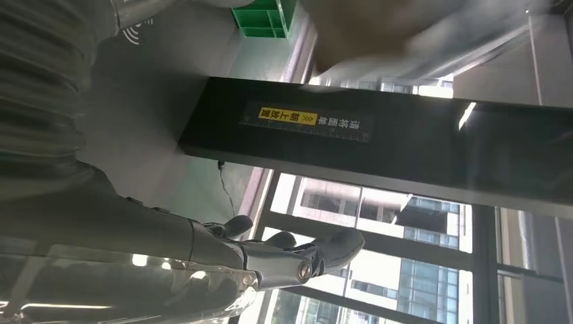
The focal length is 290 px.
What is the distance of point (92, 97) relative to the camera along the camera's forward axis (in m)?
0.29
